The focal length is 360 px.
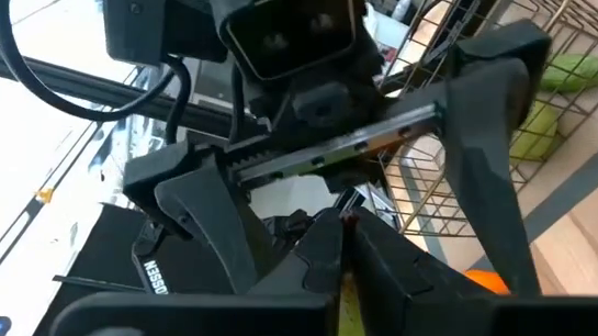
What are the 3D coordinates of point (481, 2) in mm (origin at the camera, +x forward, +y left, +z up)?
(484, -257, 233)

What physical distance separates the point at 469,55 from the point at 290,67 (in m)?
0.07

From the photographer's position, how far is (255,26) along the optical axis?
120 millimetres

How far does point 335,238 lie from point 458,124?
0.239 feet

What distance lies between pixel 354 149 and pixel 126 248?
7.203ft

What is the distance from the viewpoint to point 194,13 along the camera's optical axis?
0.18m

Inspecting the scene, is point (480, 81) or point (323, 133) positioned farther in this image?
point (323, 133)

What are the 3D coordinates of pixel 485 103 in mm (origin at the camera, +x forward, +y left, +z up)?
(122, -66, 23)

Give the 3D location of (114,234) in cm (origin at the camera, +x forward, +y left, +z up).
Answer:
(209.2, 107.4, -38.7)

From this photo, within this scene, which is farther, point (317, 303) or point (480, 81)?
point (480, 81)

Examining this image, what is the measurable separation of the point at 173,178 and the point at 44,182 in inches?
136.32

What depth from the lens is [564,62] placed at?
1.065ft

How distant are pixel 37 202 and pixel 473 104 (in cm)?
339.7

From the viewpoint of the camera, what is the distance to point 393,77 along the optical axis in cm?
56.9

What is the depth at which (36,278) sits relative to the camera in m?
2.73

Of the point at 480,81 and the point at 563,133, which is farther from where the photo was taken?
the point at 563,133

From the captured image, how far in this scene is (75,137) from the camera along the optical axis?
3.37 meters

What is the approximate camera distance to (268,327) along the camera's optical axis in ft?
0.12

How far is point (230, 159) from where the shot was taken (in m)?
0.15

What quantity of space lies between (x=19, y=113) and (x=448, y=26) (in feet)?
11.08

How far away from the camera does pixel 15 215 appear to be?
2.68 meters

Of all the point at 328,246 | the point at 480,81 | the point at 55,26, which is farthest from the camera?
the point at 55,26

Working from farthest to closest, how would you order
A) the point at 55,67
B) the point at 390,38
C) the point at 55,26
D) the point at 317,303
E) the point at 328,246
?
1. the point at 55,26
2. the point at 390,38
3. the point at 55,67
4. the point at 328,246
5. the point at 317,303
